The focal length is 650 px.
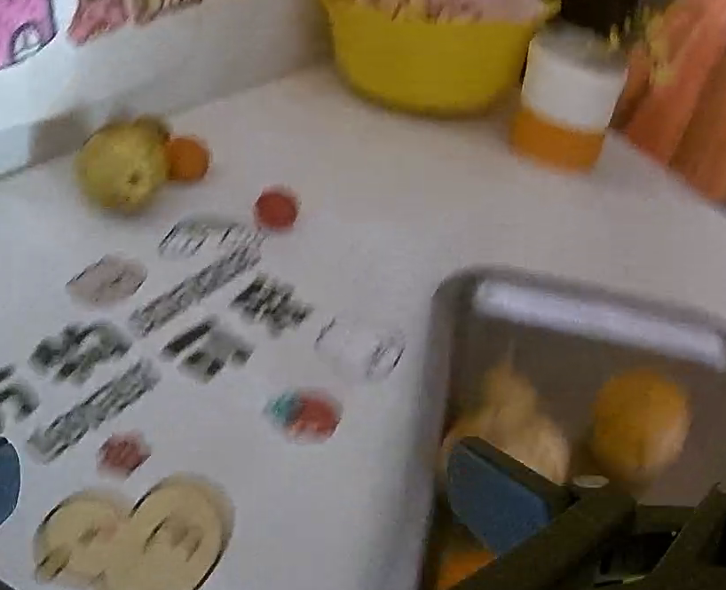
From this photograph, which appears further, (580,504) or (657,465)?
(657,465)

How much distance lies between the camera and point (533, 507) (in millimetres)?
100

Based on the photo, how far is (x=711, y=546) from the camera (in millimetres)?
73

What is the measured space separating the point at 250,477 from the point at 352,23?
1.260 feet

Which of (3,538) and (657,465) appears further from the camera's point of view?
(657,465)

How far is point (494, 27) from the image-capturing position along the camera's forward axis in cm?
47.8

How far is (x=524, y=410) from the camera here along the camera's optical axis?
25.5 centimetres

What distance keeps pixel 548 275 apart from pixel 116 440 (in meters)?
0.276

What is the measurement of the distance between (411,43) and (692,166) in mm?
502

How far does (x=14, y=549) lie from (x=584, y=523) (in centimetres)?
20.3

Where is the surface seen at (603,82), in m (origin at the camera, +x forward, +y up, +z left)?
(0.472, 0.159, -0.191)

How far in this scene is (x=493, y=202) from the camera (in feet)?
1.539

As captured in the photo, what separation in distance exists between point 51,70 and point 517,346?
1.053ft

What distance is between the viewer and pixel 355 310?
0.347m

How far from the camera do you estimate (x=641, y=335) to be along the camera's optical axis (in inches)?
14.38

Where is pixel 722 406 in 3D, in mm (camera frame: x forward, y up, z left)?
(332, -62, -205)

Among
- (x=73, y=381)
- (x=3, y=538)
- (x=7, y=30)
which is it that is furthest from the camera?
(x=7, y=30)

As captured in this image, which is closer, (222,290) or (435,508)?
(435,508)

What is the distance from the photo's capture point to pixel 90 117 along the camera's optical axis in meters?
0.425

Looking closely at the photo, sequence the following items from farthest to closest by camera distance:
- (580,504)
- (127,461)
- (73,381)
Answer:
(73,381) > (127,461) > (580,504)

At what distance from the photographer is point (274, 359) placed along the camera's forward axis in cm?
30.8

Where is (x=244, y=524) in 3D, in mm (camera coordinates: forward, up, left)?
(236, -86, 42)

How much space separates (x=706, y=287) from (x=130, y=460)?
1.309ft
